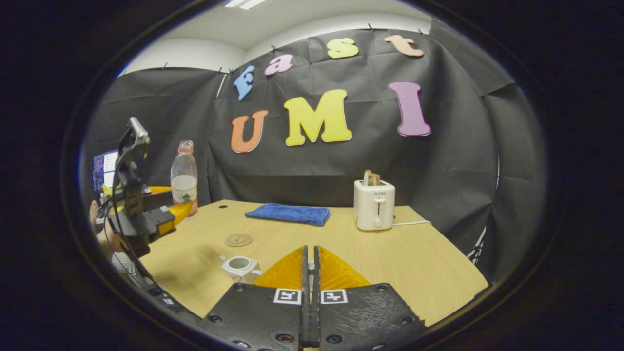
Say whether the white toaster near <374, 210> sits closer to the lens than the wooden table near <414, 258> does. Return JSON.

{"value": false}

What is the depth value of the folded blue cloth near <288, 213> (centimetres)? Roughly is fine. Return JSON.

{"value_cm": 64}

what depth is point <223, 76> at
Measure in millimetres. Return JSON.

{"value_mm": 1079}

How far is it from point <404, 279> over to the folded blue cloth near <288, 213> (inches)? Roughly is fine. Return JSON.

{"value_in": 21}

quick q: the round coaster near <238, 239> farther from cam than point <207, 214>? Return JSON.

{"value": false}

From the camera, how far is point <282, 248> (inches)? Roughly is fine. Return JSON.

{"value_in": 15}

